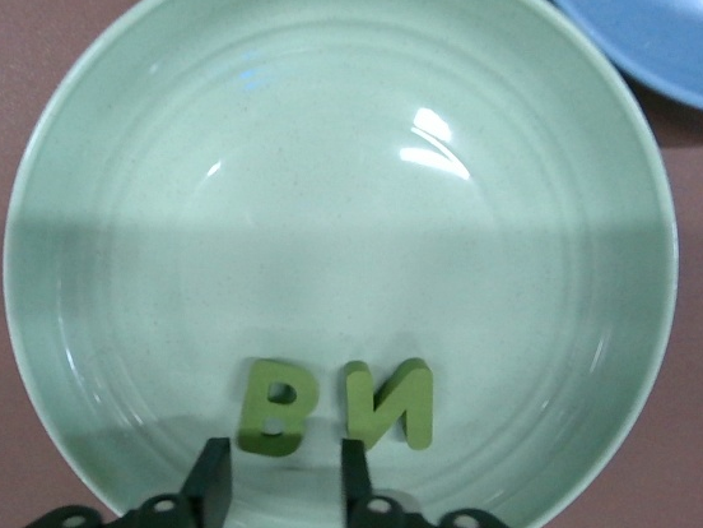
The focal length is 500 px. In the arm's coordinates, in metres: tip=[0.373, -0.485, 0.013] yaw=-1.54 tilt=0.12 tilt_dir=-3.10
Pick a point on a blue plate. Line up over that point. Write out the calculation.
Blue plate: pixel (657, 32)
Where the gripper would land: (286, 460)
Offset right in the picture ≈ 0.109 m
Offset up in the picture ≈ 0.138 m
Picture right, in the arm's axes = (cos(yaw), sin(yaw)) = (cos(-1.54), sin(-1.54)) = (0.031, -1.000)
Picture up, in the arm's axes = (-sin(yaw), cos(yaw)) = (1.000, 0.031)
Move = offset right * picture right + offset up * picture up = 0.109 * (0.031, -1.000) + 0.138 * (1.000, 0.031) = (0.141, -0.105) m
Target = tip + move = (0.373, -0.485) + (0.141, -0.105) = (0.514, -0.590) m
Distance to move = sqrt(0.141^2 + (-0.105)^2) = 0.176 m
Lined up before the move (within 0.02 m)? 0.176 >= 0.02, so no
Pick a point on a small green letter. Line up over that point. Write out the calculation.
Small green letter: pixel (283, 392)
Where the gripper would land: (286, 460)
Offset right in the picture ≈ 0.000 m
Offset up in the picture ≈ 0.027 m
Picture right, in the arm's axes = (cos(yaw), sin(yaw)) = (cos(-1.54), sin(-1.54)) = (0.031, -1.000)
Picture up, in the arm's axes = (-sin(yaw), cos(yaw)) = (1.000, 0.031)
Move = offset right * picture right + offset up * picture up = 0.000 * (0.031, -1.000) + 0.027 * (1.000, 0.031) = (0.027, 0.001) m
Target = tip + move = (0.373, -0.485) + (0.027, 0.001) = (0.400, -0.484) m
Distance to move = sqrt(0.027^2 + 0.001^2) = 0.027 m
Lined up before the move (within 0.02 m)? 0.027 >= 0.02, so no
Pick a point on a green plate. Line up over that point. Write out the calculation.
Green plate: pixel (320, 179)
Where the gripper would land: (286, 460)
Offset right in the picture ≈ 0.013 m
Offset up in the picture ≈ 0.099 m
Picture right, in the arm's axes = (cos(yaw), sin(yaw)) = (cos(-1.54), sin(-1.54)) = (0.031, -1.000)
Picture up, in the arm's axes = (-sin(yaw), cos(yaw)) = (1.000, 0.031)
Move = offset right * picture right + offset up * picture up = 0.013 * (0.031, -1.000) + 0.099 * (1.000, 0.031) = (0.099, -0.010) m
Target = tip + move = (0.373, -0.485) + (0.099, -0.010) = (0.472, -0.495) m
Distance to move = sqrt(0.099^2 + (-0.010)^2) = 0.100 m
Lined up before the move (within 0.02 m)? 0.100 >= 0.02, so no
